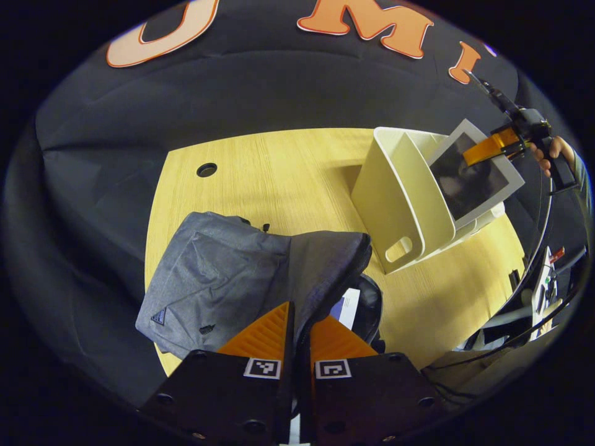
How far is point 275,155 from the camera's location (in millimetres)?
506

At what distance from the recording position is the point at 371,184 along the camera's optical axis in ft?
1.16

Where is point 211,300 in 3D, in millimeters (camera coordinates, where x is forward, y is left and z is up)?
(275, 138, -140)

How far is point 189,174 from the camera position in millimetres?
463

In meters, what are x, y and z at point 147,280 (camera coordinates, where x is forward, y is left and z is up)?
(0.302, 0.302, -0.130)

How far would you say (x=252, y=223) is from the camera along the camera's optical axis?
394 millimetres

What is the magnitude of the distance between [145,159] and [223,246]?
48.9cm

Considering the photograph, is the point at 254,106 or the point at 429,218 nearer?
the point at 429,218

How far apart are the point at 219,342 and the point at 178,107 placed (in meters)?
0.59

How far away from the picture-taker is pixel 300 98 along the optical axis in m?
0.44

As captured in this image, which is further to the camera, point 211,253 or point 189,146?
point 189,146

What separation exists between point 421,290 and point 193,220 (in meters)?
0.50

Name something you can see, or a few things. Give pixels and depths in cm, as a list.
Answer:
- grey schoolbag [222,279]: 30.0 cm
- bookshelf [395,198]: 28.8 cm
- tabletop [284,173]: 47.2 cm

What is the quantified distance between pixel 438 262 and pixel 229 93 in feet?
2.23

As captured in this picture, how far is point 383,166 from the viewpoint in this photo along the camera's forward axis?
0.976ft

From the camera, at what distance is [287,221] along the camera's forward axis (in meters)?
0.40

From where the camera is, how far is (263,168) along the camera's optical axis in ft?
1.57

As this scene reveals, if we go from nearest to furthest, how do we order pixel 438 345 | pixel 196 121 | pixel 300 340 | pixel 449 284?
pixel 300 340 < pixel 438 345 < pixel 449 284 < pixel 196 121
